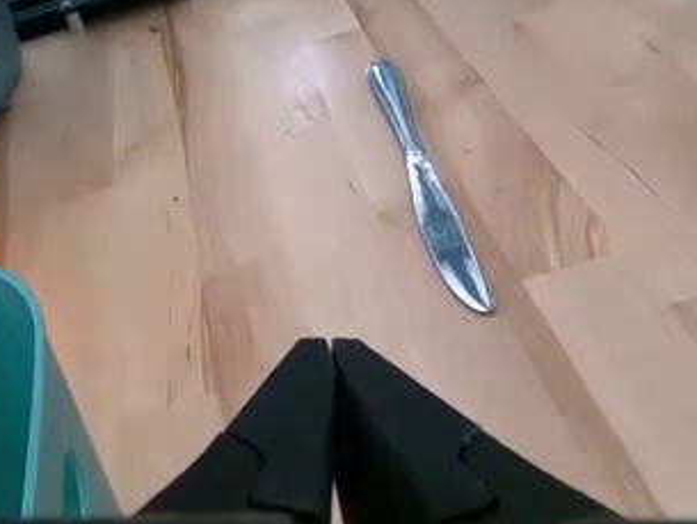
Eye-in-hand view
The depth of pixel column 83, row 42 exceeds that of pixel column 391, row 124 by 0.176 m.
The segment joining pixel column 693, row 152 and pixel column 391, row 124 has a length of 0.157 m.
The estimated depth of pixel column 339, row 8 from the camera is 0.570 m.
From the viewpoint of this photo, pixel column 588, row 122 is 0.415 m away.
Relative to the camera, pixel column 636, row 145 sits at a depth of 0.394 m.
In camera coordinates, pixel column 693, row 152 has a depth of 0.382 m.
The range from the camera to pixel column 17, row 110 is 0.546 m.
